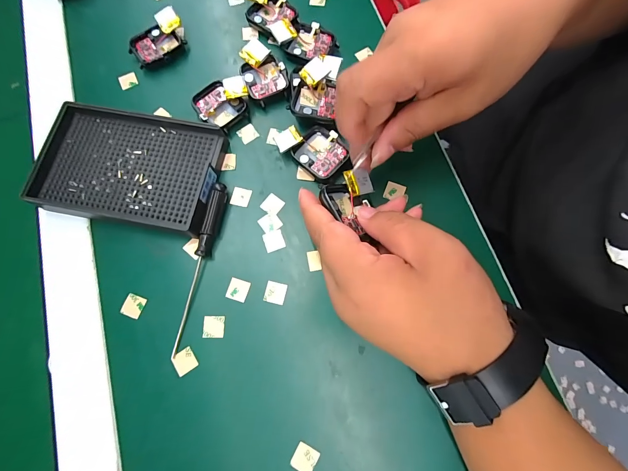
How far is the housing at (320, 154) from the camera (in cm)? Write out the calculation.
Edges: (338, 133), (303, 169)
Actual size parallel to the image plane ≈ 4.1 cm
Size in the image = √((338 − 303)² + (169 − 133)²) = 50 px
Focal length ≈ 310 px
Distance from the camera = focal length × actual size / size in the image = 310 × 4.1 / 50 = 25.4 cm
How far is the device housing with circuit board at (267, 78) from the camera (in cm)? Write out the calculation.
Edges: (245, 84), (286, 68)
Actual size parallel to the image plane ≈ 3.9 cm
Size in the image = √((286 − 245)² + (84 − 68)²) = 44 px
Distance from the camera = focal length × actual size / size in the image = 310 × 3.9 / 44 = 27.5 cm
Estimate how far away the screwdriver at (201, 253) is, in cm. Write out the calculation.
Edges: (223, 183), (174, 358)
Actual size parallel to the image plane ≈ 13.8 cm
Size in the image = √((223 − 174)² + (358 − 183)²) = 182 px
Distance from the camera = focal length × actual size / size in the image = 310 × 13.8 / 182 = 23.5 cm
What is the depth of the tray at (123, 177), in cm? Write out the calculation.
Edges: (40, 154), (216, 182)
Actual size parallel to the image plane ≈ 14.6 cm
Size in the image = √((216 − 40)² + (182 − 154)²) = 178 px
Distance from the camera = focal length × actual size / size in the image = 310 × 14.6 / 178 = 25.4 cm
